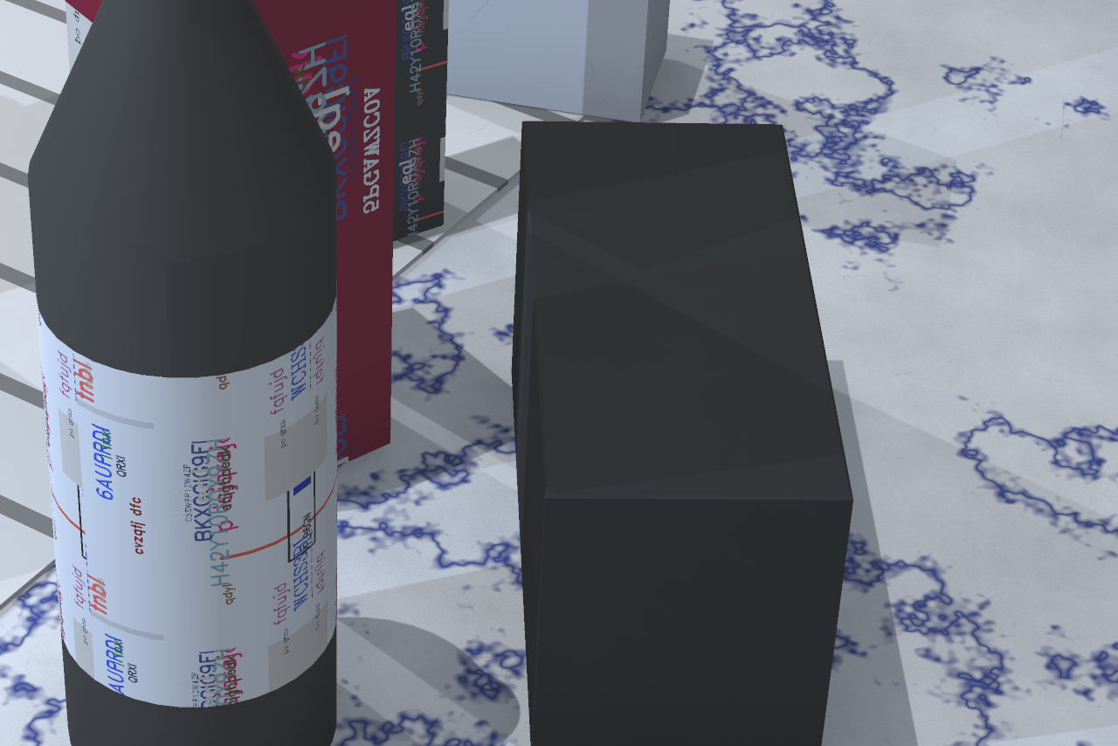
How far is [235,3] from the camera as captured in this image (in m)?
0.721

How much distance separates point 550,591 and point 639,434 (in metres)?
0.048

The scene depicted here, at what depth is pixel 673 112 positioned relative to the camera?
44.83 inches

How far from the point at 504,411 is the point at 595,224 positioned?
107mm

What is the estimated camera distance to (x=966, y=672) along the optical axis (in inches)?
35.37

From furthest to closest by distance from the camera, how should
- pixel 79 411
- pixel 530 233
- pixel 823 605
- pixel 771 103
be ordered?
pixel 771 103 → pixel 530 233 → pixel 823 605 → pixel 79 411

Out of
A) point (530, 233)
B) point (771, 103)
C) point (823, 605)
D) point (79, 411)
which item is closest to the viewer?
point (79, 411)

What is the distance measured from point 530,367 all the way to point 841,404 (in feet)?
0.508

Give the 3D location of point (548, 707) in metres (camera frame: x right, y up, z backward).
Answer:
(-0.003, -0.092, -0.845)

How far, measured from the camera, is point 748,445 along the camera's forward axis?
2.693 feet

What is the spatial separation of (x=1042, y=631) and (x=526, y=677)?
6.17 inches

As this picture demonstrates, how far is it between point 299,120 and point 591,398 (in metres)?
0.135

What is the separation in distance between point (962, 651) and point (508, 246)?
0.801ft

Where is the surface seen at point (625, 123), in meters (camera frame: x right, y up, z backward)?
(0.021, 0.077, -0.947)

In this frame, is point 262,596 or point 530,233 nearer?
point 262,596

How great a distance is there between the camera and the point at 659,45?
1148 mm

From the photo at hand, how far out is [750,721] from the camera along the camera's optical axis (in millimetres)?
852

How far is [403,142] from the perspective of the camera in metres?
1.036

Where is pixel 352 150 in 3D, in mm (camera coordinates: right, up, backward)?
(-60, 65, -891)

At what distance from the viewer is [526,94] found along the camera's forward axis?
113.0cm

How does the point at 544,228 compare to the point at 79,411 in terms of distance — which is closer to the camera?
the point at 79,411

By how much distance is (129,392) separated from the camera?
75.3 cm
